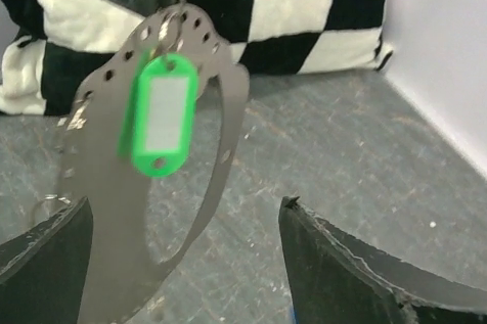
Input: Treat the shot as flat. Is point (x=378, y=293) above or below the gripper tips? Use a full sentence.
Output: In the shot, point (x=378, y=293) is below the gripper tips.
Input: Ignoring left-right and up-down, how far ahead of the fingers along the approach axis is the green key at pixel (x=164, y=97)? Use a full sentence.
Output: For the fingertips to be even with the green key at pixel (x=164, y=97), the arm must advance 36 millimetres.
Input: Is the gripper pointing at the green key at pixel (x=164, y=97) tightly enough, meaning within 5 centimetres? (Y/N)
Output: Y
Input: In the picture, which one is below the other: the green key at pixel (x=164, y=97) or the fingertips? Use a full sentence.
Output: The fingertips appear below the green key at pixel (x=164, y=97) in the picture.
